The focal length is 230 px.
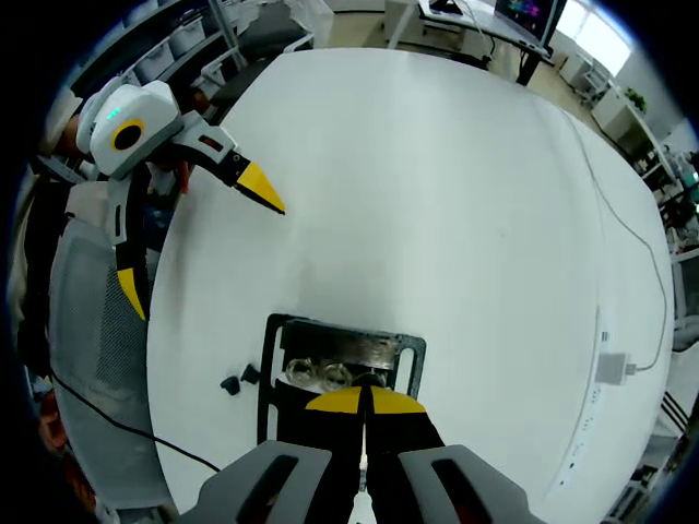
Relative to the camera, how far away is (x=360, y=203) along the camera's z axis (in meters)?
0.212

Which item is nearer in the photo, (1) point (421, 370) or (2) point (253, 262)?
(1) point (421, 370)

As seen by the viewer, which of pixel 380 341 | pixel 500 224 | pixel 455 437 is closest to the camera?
pixel 380 341

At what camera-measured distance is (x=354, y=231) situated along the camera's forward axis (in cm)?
20.7

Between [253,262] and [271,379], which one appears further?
[253,262]

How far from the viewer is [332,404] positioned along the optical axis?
0.084 metres

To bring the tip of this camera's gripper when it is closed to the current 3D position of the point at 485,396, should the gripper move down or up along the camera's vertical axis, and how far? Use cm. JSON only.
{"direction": "down", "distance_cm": 5.0}

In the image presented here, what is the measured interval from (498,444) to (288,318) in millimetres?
249

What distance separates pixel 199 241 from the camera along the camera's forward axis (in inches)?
8.28

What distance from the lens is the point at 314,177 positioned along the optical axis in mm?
220

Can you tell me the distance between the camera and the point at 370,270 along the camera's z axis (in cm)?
20.0

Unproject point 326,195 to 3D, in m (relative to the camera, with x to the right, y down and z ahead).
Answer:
(-0.035, -0.080, 0.215)

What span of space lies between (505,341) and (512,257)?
0.085 meters

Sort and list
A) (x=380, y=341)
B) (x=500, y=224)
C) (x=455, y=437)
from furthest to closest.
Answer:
(x=500, y=224) > (x=455, y=437) > (x=380, y=341)

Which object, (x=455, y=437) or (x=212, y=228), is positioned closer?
(x=455, y=437)

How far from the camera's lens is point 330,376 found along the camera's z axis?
0.138m

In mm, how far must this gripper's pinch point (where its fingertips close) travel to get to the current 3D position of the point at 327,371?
29

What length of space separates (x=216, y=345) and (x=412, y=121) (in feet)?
1.096

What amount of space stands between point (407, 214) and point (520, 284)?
13.5 centimetres

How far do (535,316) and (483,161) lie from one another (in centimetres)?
18.5

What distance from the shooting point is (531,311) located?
18.9 cm

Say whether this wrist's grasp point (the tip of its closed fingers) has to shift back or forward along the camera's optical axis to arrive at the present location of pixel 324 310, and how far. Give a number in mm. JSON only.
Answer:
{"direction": "forward", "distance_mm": 68}

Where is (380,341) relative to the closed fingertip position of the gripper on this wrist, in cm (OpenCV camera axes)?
(0.8, -2.0, 2.2)

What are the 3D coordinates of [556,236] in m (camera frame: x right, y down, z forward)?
(0.236, -0.051, 0.204)

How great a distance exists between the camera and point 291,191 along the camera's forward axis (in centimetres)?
21.7

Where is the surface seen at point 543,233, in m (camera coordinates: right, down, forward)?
(0.210, -0.052, 0.205)
